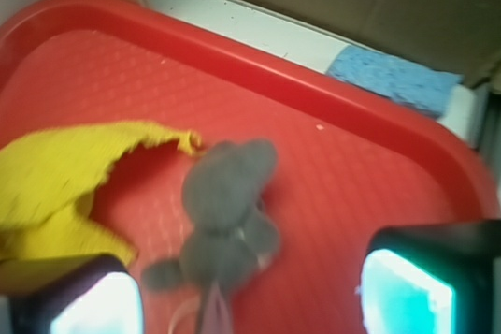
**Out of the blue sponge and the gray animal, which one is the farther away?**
the blue sponge

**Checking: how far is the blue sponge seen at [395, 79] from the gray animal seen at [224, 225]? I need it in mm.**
119 mm

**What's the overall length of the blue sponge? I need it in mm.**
63 mm

